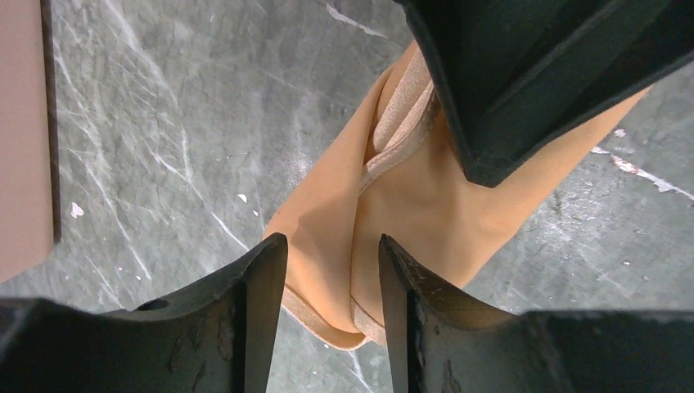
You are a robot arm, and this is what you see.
- which is nearer, the spot at (254, 336) or the spot at (259, 96)
- the spot at (254, 336)
- Guess how far the spot at (570, 124) is from the lens. I need it in centimetres. Don't use digits.
- ten centimetres
- Which one is farther, camera-wise: the spot at (379, 210) or the spot at (500, 86)?
- the spot at (379, 210)
- How long would a straight line from the spot at (500, 86) to the spot at (379, 210) be (centimetres)? Don't use digits.
- seven centimetres
- Looking at this photo, what's the depth of the spot at (128, 191) (centimetres)? Don't use digits.
- twenty-two centimetres
- Tell me if the spot at (643, 140) is beyond 27 centimetres from the camera.
- no
